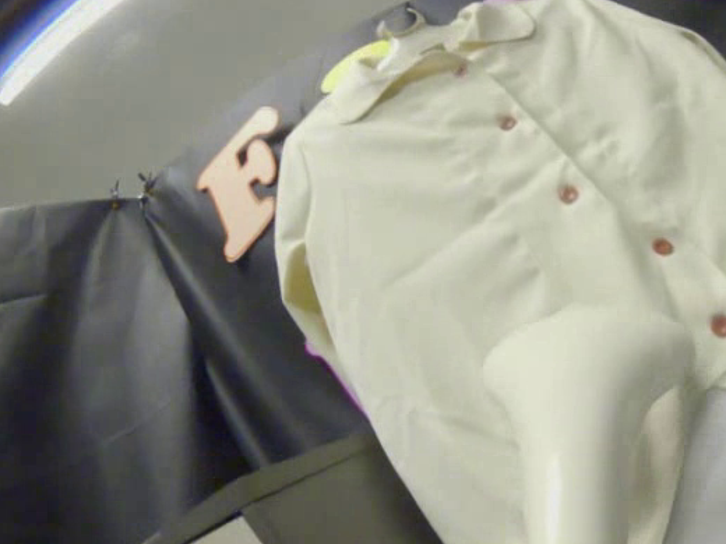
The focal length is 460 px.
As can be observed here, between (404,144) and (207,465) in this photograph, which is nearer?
(404,144)

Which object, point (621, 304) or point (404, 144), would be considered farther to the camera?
point (404, 144)

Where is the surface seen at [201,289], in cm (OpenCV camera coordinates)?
(-37.6, 2.0, 100.4)

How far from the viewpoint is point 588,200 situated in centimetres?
29.6

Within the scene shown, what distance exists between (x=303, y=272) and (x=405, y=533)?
26.0 cm

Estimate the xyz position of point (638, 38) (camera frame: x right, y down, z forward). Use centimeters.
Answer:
(21.9, -28.7, 34.4)

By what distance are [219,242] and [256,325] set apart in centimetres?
24.3

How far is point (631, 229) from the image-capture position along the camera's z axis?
0.903 ft

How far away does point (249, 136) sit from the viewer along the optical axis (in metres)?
1.034

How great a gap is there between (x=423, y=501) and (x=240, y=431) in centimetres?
63.5

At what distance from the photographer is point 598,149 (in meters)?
0.313

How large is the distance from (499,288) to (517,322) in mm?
32

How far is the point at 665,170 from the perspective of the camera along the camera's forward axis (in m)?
0.280

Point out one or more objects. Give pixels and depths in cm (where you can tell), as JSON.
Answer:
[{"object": "shirt", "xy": [545, 258], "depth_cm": 30.0}, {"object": "garment steamer", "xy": [580, 467], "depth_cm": 11.4}, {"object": "hanger", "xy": [398, 24]}]

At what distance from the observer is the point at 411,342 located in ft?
1.094

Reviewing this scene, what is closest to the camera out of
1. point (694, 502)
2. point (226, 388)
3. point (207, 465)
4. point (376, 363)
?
point (694, 502)

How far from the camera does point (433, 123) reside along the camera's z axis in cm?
39.1

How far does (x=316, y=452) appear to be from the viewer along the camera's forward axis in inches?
11.33
